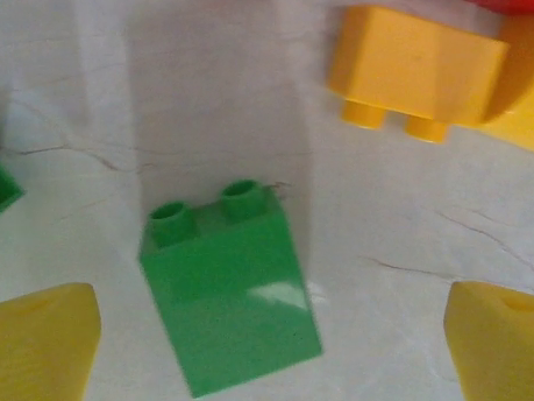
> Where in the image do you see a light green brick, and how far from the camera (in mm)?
x=232, y=286, 96 mm
